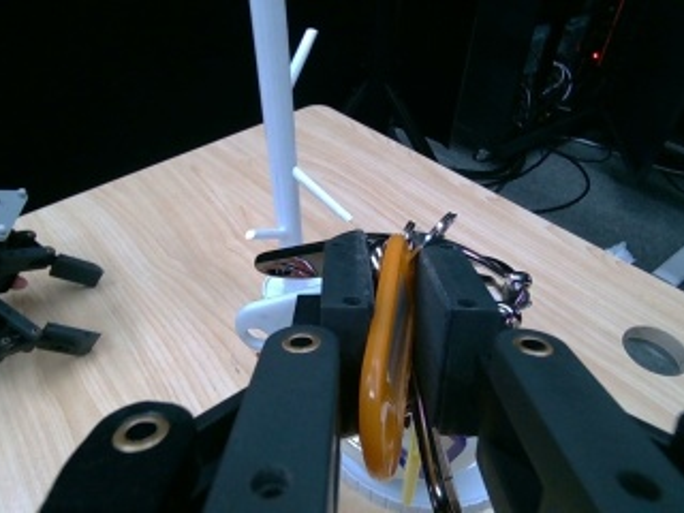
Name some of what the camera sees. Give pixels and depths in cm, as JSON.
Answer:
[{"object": "orange key tag", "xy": [387, 353], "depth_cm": 8.2}]

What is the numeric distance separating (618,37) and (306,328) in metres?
2.032

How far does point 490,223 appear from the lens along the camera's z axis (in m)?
0.495

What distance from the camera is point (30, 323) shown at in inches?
13.50

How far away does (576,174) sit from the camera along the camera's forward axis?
1.700m

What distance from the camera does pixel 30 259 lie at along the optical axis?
37.9 cm

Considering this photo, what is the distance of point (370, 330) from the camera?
0.085 m

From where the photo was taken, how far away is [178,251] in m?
0.473

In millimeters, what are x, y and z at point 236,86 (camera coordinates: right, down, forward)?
(-255, -410, 1122)

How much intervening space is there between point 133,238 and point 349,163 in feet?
0.873

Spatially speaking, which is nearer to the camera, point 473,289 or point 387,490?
point 473,289

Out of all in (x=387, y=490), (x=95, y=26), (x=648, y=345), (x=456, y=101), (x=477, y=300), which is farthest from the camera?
(x=456, y=101)

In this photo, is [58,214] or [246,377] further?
[58,214]

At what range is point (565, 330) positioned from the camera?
15.31 inches

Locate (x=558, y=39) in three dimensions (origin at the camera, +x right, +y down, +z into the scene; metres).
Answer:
(0.766, -0.765, 1.617)

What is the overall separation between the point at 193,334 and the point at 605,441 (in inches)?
14.85

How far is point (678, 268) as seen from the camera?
1315mm

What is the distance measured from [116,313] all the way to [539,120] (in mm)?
1705
